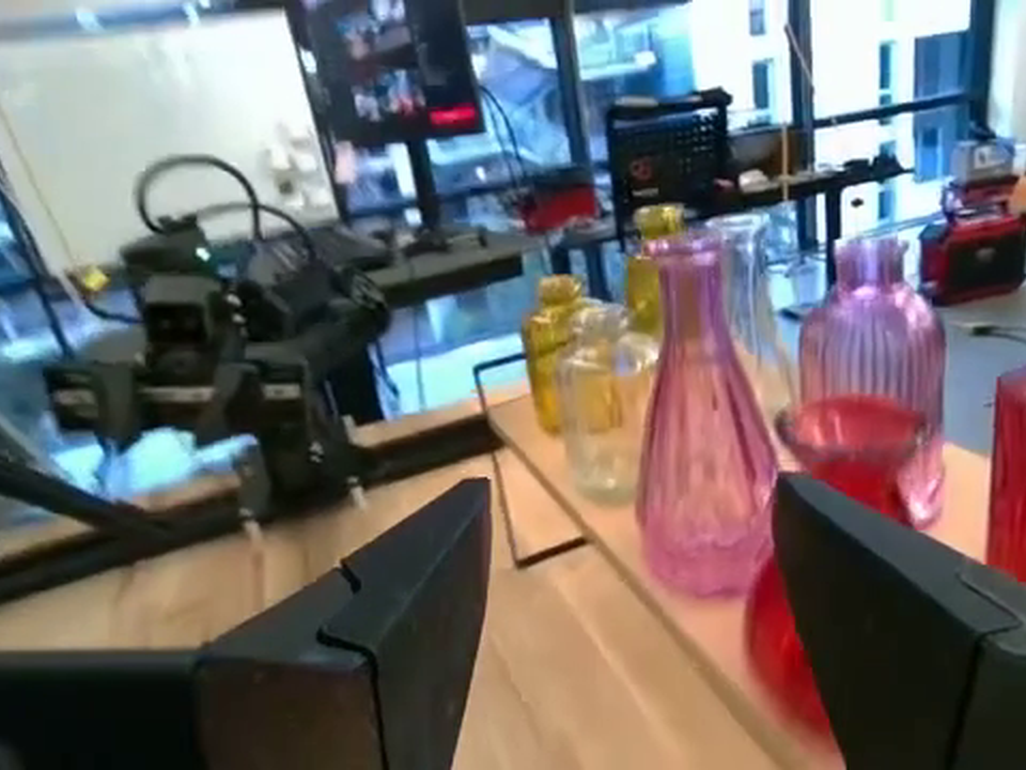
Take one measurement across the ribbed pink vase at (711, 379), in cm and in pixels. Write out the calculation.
Actual size ~ 14.4 cm
Endpoints: (702, 593), (718, 238)
Size in the image = sqrt((718 - 702)**2 + (593 - 238)**2) = 355 px
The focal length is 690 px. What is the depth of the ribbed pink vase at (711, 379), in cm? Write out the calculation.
Distance from the camera = focal length * actual size / size in the image = 690 * 14.4 / 355 = 28.0 cm
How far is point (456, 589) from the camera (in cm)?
8.2
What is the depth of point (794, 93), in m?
4.085
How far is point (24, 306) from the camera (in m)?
3.021
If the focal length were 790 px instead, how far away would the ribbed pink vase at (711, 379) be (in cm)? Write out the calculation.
Distance from the camera = focal length * actual size / size in the image = 790 * 14.4 / 355 = 32.0 cm
